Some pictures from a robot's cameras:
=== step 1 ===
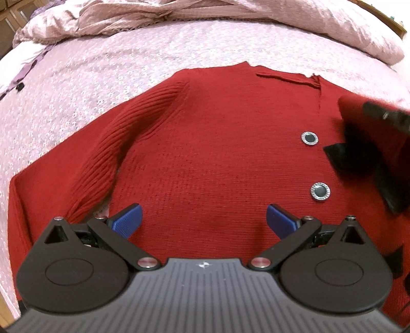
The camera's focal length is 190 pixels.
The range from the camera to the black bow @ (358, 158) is 7.4 inches.
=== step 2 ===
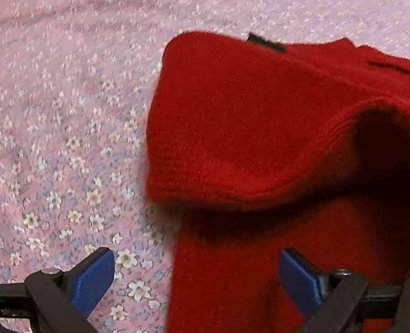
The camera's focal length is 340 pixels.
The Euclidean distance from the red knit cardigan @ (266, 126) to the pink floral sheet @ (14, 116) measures 8.1 inches.
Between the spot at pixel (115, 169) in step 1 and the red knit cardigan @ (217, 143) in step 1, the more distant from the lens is the red knit cardigan @ (217, 143) in step 1.
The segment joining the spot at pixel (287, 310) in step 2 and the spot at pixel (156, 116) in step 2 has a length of 5.2 inches.
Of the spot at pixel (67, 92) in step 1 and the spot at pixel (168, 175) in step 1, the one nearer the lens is the spot at pixel (168, 175) in step 1.
